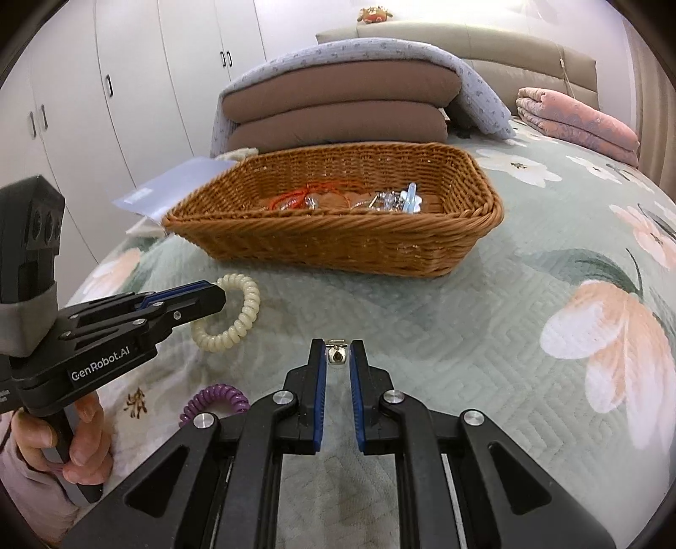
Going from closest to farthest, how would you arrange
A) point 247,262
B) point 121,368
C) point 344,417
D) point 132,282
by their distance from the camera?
1. point 121,368
2. point 344,417
3. point 247,262
4. point 132,282

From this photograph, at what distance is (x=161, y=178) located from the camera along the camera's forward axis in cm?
43.0

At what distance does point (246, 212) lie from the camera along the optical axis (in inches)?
6.65

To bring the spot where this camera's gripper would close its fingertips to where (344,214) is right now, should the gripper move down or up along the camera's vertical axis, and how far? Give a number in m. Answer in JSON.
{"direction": "up", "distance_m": 0.076}

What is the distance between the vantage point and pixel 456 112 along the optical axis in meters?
0.550

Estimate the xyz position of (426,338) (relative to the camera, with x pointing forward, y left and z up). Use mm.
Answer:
(149, -55, -35)

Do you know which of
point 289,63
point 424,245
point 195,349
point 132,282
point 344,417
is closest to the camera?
point 344,417

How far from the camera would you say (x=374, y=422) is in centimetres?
7.0

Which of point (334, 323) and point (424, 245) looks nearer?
point (424, 245)

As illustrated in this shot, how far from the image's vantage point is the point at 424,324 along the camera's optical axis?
15.7cm

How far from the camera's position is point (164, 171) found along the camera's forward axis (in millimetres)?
1020

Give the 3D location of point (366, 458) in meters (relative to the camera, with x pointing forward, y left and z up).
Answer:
(0.102, -0.014, -0.084)

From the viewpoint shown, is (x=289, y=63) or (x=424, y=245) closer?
(x=424, y=245)

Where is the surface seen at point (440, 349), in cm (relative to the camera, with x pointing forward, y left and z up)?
(14.1, -6.1, -4.0)

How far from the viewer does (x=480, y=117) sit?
0.478 m

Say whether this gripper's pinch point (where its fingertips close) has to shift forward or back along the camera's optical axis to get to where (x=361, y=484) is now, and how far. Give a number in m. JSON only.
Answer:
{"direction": "back", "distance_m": 0.037}

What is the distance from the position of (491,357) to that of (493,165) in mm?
391

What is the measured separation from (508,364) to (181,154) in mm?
1535

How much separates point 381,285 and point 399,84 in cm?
53.5

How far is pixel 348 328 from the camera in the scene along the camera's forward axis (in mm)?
165

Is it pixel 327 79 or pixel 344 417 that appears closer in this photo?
pixel 344 417

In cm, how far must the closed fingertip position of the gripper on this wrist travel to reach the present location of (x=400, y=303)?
6.5

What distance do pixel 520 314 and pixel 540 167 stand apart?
43.7 centimetres

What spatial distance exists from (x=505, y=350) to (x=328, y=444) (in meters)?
0.115

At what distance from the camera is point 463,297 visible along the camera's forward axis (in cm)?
16.7

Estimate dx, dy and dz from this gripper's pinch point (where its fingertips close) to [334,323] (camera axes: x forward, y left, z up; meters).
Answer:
(0.040, 0.003, 0.009)
